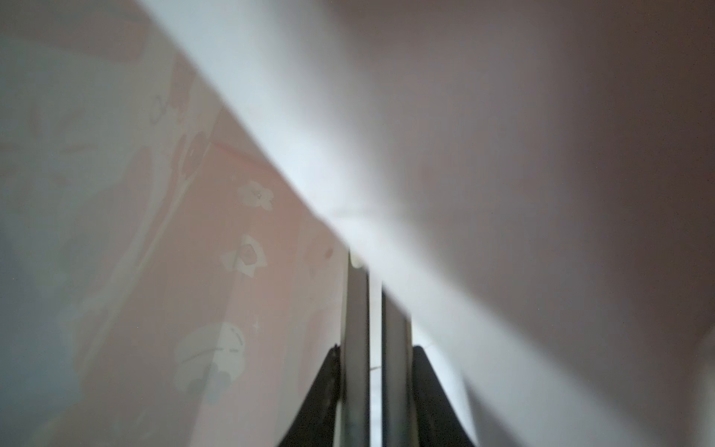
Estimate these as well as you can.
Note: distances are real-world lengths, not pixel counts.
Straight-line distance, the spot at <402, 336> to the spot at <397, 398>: 0.022 m.
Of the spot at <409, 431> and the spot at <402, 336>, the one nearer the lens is the spot at <409, 431>.
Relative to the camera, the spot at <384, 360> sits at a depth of 0.078 m.
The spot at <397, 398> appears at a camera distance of 0.068 m.
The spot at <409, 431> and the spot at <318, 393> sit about 0.025 m from each other.
